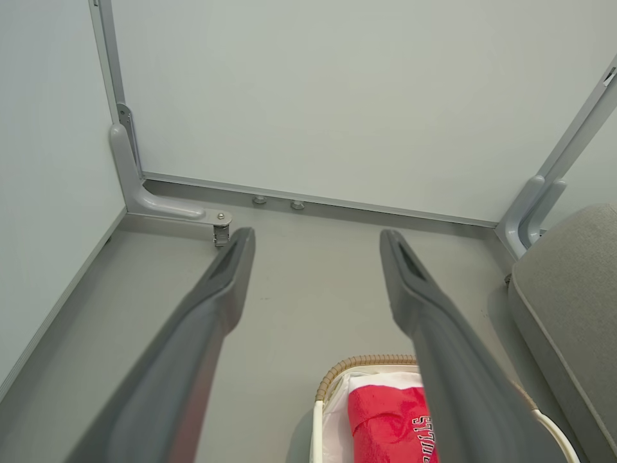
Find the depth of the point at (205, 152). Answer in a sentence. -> Looking through the camera, the point at (205, 152) is about 27.7 inches away.
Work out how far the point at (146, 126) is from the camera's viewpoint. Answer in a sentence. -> Seen from the camera, the point at (146, 126) lies at a depth of 26.1 inches.
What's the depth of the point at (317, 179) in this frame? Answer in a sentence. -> Measured from the camera, the point at (317, 179) is 29.6 inches away.
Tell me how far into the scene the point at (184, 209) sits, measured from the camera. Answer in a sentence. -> The point at (184, 209) lies at roughly 24.0 inches from the camera.
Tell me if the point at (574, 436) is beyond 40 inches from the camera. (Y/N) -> N
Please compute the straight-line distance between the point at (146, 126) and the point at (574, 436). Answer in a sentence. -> The Euclidean distance from the point at (146, 126) to the point at (574, 436) measures 37.6 inches.
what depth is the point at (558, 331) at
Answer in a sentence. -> Seen from the camera, the point at (558, 331) lies at a depth of 19.7 inches.
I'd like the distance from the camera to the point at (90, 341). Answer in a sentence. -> The distance from the camera to the point at (90, 341) comes out to 18.2 inches.
